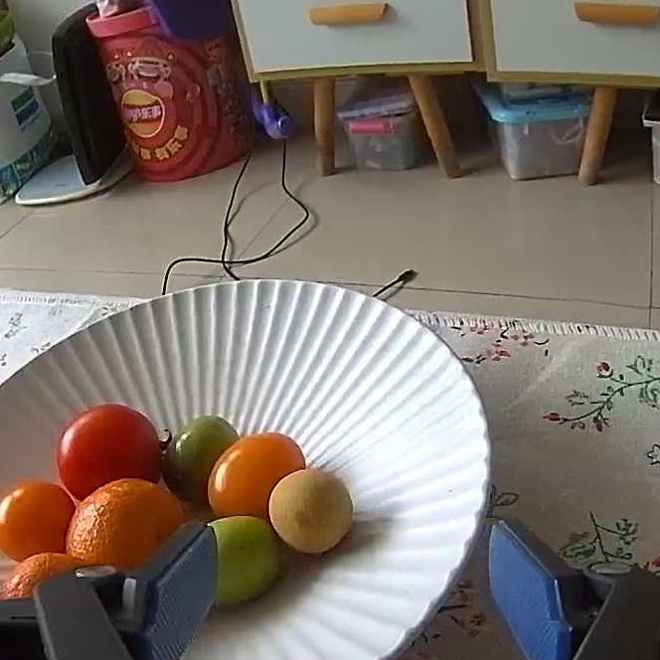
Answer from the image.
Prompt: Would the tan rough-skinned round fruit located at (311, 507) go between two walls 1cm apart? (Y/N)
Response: N

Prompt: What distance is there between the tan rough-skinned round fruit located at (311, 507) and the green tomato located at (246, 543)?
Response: About 2.2cm

